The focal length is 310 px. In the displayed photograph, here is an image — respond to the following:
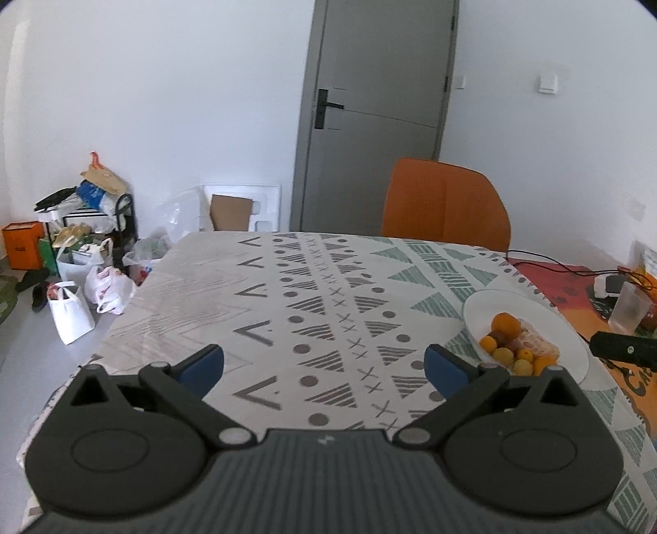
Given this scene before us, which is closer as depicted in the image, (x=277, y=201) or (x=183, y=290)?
(x=183, y=290)

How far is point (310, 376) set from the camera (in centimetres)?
29.8

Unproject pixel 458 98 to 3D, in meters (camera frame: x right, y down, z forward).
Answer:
(0.798, -1.056, 1.489)

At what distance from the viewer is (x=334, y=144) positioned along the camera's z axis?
1.66m

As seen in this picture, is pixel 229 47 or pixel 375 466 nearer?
pixel 375 466

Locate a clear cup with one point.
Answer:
(628,308)

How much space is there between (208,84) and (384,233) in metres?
1.36

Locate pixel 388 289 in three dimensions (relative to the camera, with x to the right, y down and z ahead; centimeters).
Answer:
(9.4, 2.3, 45.6)

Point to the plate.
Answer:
(546, 316)

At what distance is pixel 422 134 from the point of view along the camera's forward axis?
1695mm

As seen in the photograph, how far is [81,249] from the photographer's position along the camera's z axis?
1.26 metres

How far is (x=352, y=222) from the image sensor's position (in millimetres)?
1905

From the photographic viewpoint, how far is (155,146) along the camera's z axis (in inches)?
58.22

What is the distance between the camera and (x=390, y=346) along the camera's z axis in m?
0.35

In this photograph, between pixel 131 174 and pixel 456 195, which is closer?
pixel 456 195

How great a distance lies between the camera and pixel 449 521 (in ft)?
0.11

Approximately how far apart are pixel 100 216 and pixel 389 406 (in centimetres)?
185.2

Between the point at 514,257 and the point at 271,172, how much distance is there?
139.9cm

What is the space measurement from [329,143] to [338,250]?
130.4cm
